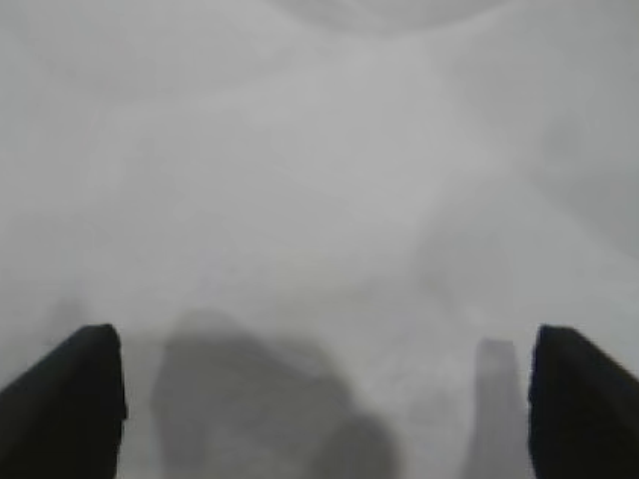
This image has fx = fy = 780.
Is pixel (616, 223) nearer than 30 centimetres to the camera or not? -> yes
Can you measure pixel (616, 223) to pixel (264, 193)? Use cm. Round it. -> ~8 centimetres
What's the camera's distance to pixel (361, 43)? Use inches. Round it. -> ~7 inches
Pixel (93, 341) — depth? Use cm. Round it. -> ~11 centimetres
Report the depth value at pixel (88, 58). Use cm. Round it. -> ~17 centimetres
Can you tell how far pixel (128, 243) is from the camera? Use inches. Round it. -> ~7 inches
